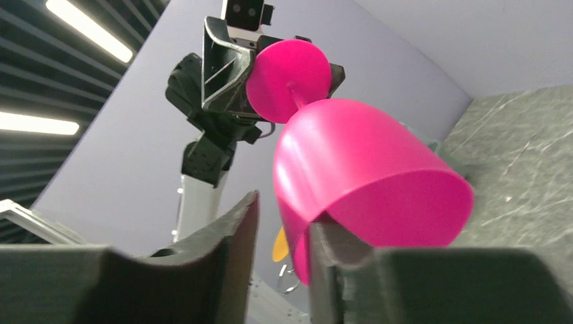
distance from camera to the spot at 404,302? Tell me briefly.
About 30 millimetres from the camera.
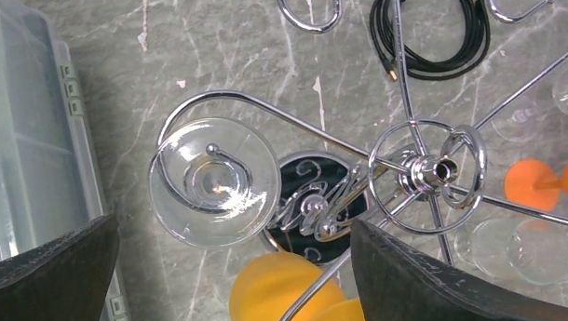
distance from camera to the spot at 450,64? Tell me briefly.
About 561 millimetres from the camera.
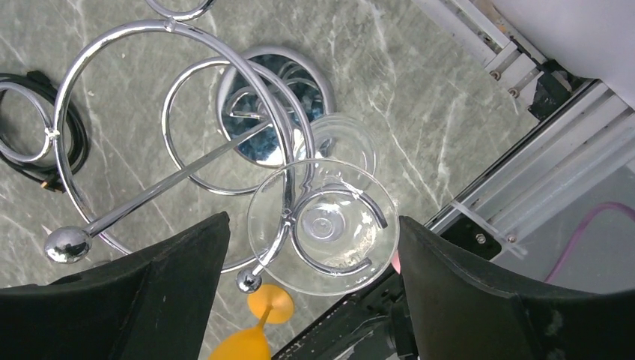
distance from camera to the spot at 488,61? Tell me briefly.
About 361 millimetres from the camera.
